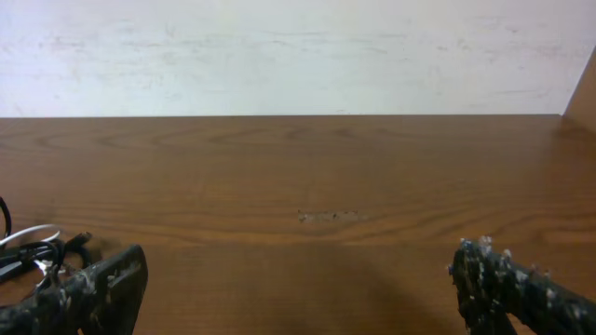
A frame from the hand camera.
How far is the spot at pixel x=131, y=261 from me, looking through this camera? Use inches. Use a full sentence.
The depth of the spot at pixel x=131, y=261 is 3.6 in.

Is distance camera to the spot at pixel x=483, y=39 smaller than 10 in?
no

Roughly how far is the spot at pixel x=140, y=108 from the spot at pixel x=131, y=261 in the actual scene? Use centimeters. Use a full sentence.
As the crow flies, the spot at pixel x=140, y=108 to the spot at pixel x=131, y=261 is 59.2 cm.

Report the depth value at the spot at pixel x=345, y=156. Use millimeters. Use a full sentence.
The estimated depth of the spot at pixel x=345, y=156 from the camera is 480 mm.

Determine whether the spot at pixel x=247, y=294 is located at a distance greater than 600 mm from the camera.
no

